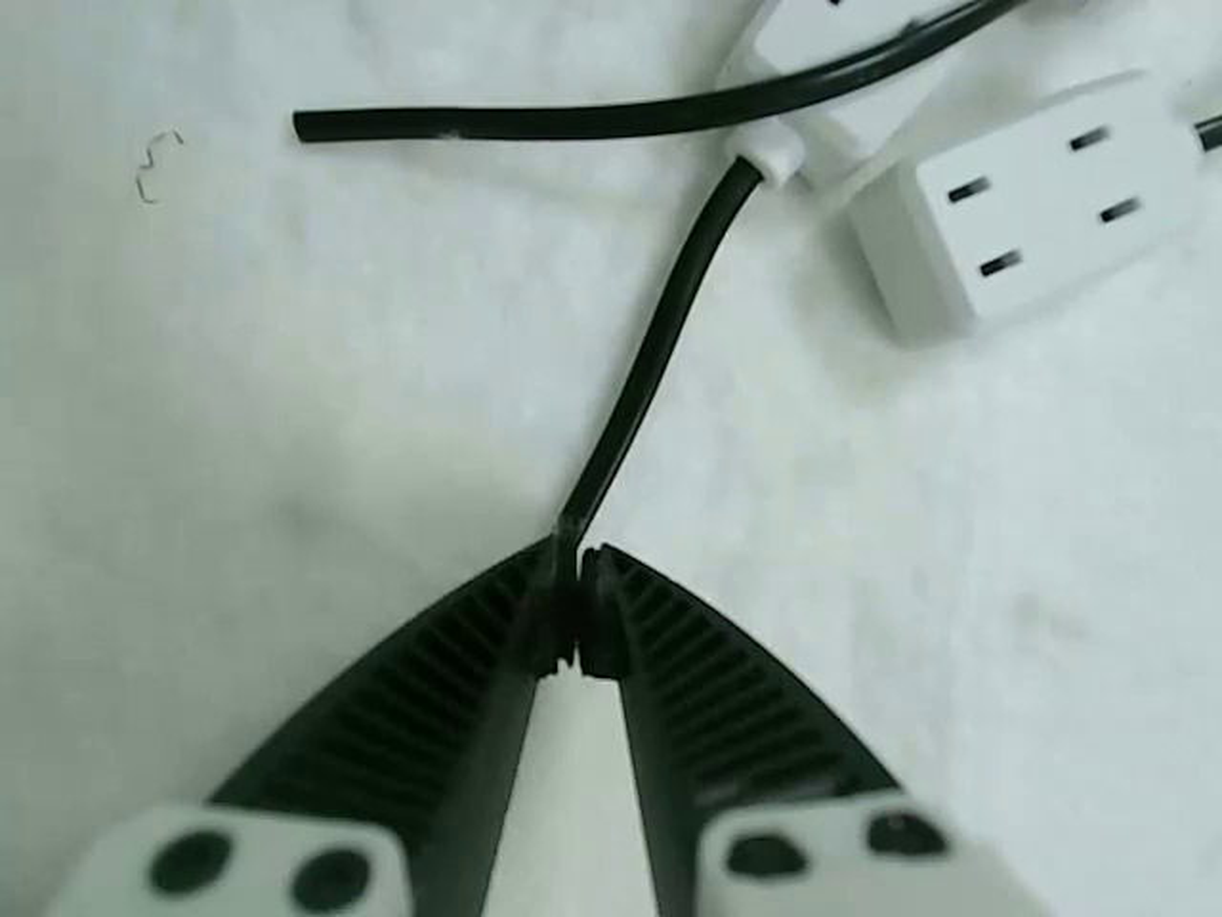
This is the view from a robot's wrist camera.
How far from the camera would you say the white plug located at (978, 230) is? Roughly is fine.
=> 13 cm.
How wide is the white plug located at (978, 230), for grasping purposes? Roughly is fine.
=> 3 cm.
